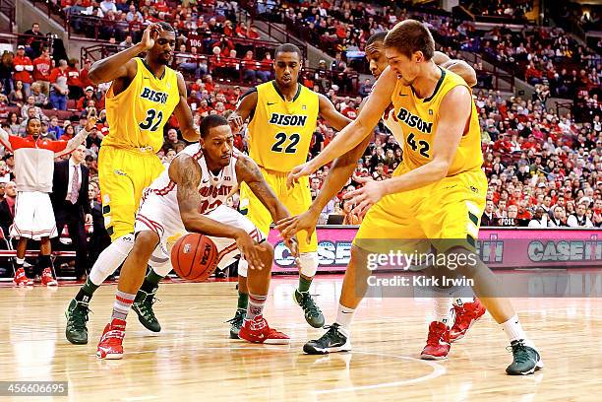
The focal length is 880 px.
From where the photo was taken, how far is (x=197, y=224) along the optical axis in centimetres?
541

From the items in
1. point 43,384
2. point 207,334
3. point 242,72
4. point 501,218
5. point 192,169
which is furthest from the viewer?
point 242,72

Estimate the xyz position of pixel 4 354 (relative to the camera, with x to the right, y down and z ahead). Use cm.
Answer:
(-193, 100, 571)

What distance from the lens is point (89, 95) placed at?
16031 mm

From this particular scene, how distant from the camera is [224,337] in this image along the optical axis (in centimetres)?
678

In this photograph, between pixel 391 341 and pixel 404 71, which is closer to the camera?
pixel 404 71

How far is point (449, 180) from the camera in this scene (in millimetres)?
5434

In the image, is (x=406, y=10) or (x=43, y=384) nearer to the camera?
(x=43, y=384)

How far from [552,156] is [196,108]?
436 inches

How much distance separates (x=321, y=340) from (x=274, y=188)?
193 cm

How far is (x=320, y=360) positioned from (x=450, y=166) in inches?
58.1

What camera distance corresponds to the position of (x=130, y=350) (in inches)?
236

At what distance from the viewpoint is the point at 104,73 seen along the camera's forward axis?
6.75 meters

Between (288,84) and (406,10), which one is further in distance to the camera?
(406,10)

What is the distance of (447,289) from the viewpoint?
6312 millimetres

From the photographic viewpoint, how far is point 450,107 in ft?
17.1

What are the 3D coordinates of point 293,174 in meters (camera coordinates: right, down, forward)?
(-0.04, -0.16, 5.34)

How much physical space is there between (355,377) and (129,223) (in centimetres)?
266

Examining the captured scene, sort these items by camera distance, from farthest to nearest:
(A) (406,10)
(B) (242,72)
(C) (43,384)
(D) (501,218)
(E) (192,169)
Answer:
(A) (406,10), (B) (242,72), (D) (501,218), (E) (192,169), (C) (43,384)

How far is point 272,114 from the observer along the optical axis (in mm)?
7438

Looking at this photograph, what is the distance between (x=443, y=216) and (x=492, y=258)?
37.7 feet

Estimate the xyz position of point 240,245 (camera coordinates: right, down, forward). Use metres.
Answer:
(-0.36, 0.27, 5.28)

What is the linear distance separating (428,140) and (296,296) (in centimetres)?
245
